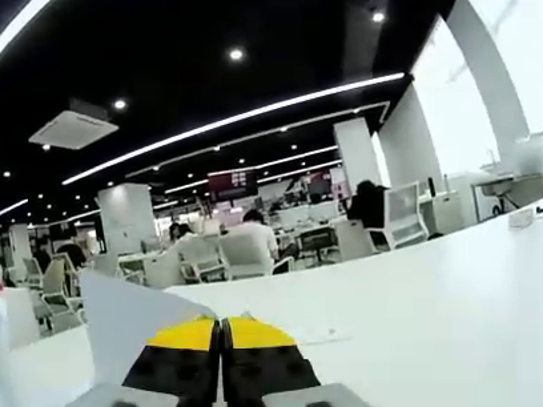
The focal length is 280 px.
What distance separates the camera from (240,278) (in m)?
2.508

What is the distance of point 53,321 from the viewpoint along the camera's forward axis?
6.518 ft

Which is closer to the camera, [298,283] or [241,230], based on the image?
[298,283]

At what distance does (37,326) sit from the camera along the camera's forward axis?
140.0cm

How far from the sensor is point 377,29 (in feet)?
8.923

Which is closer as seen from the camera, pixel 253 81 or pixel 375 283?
pixel 375 283

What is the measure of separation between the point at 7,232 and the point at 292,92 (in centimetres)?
603.8

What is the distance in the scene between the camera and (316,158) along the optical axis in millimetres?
5282

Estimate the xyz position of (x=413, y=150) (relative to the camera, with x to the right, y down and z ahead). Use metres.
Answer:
(2.712, -0.937, 4.751)

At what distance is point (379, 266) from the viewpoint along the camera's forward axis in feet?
2.683

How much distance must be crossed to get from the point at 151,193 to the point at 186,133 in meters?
1.276

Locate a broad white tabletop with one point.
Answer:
(459,294)

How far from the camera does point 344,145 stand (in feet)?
18.367

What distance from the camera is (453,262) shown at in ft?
2.015

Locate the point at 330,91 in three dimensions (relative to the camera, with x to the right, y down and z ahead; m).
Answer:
(0.955, -1.685, 3.984)

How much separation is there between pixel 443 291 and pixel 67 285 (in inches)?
123.14

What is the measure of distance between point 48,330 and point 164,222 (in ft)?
9.176

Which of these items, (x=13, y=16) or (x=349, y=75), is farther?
(x=349, y=75)
